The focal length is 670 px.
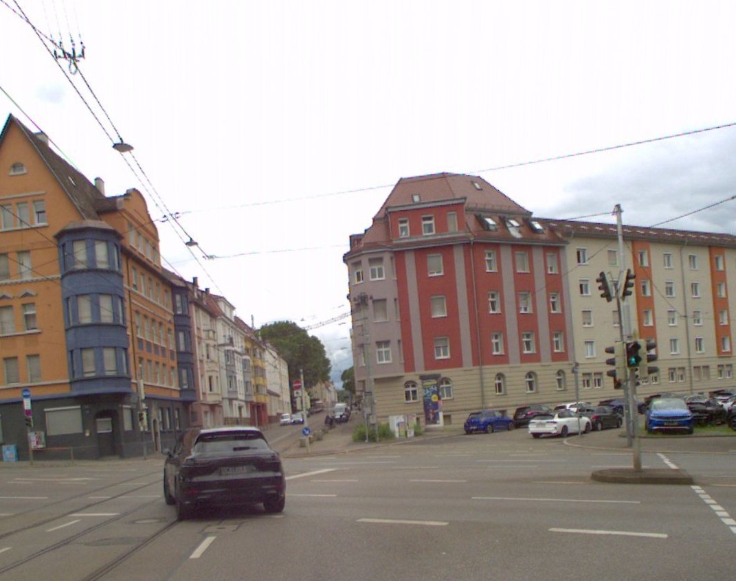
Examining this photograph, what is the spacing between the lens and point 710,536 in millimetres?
8748

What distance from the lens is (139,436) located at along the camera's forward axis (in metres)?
44.6

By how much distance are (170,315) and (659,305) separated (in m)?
45.0

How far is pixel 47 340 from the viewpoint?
40897 millimetres

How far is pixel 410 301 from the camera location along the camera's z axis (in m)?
55.2

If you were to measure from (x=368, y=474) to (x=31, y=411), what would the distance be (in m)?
26.8

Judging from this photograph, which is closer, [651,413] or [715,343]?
[651,413]

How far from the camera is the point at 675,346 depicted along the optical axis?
221ft

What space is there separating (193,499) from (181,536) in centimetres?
127

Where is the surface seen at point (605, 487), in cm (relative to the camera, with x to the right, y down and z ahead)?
(486, 404, 1392)

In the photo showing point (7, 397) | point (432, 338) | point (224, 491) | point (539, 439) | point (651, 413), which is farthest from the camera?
point (432, 338)

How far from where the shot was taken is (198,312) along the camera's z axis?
225ft

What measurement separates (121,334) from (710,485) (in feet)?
117

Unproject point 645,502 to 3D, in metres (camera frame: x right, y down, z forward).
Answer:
(4.82, 3.68, 11.79)

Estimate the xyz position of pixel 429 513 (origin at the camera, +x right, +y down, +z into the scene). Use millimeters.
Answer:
(1028, 3742, 11106)

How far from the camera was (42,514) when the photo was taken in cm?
1332

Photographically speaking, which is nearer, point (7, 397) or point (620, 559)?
point (620, 559)

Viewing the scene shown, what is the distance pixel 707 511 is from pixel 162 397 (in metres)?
46.3

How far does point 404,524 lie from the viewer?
32.5 ft

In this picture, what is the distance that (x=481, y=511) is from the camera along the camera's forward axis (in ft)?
36.2

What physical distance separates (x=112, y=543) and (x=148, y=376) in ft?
137

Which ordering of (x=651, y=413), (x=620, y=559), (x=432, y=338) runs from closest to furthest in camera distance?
(x=620, y=559), (x=651, y=413), (x=432, y=338)

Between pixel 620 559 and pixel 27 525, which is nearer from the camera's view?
pixel 620 559
